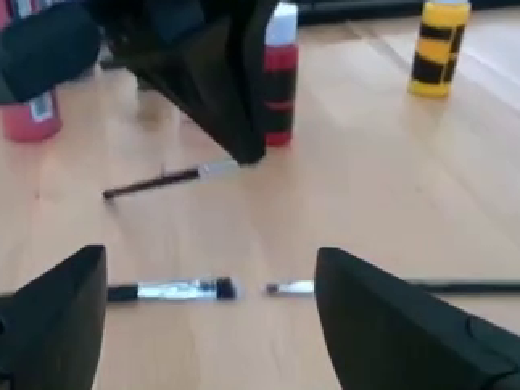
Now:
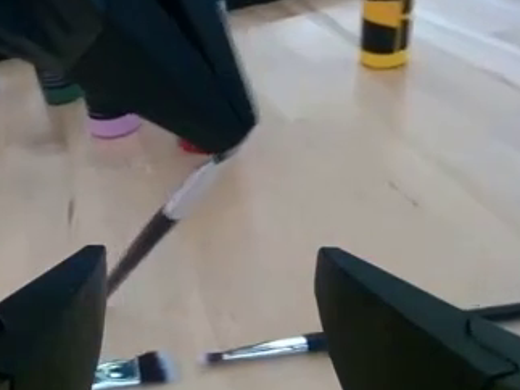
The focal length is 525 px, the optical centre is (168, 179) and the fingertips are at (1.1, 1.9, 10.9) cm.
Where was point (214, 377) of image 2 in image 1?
[272, 302]
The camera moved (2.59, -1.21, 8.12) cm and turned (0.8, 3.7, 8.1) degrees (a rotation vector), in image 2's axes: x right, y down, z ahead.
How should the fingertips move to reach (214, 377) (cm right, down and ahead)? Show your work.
Same point in image 1: (272, 302)
Lens distortion: small
With the camera's turn undone = (272, 302) rotated by (-0.8, -3.7, -8.1) degrees = (254, 295)
Disparity in y = 295 - 377 = -82 px
Pixels from centre = 295 - 179 = 116 px
Depth = (focal length * move down - pixels from centre * move ahead) / disparity = (525 * (-1.21) - 116 * 8.12) / (-82) = (-635.25 - 941.92) / (-82) = -1577.17 / (-82) = 19.2 cm
Right of the camera = (x - centre x) * depth / focal length = (214 - 168) * 19.2 / 525 = 1.7 cm
Down from the camera = (y - centre y) * depth / focal length = (377 - 179) * 19.2 / 525 = 7.2 cm
Offset = (right, down, depth) - fingertips = (1.7, 7.2, 19.2) - (1.1, 1.9, 10.9) = (0.6, 5.3, 8.3) cm
If I closed now, would that point be between the fingertips? no
